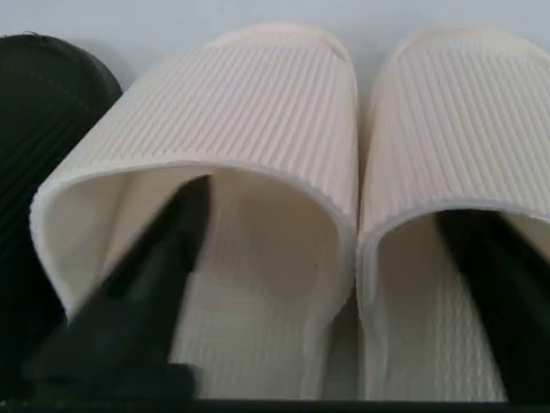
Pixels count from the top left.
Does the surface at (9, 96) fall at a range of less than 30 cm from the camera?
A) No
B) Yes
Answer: B)
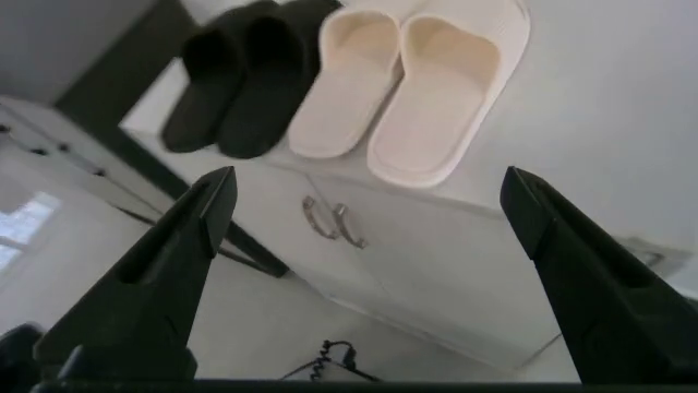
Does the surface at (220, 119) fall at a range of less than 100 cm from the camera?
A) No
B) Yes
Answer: B)
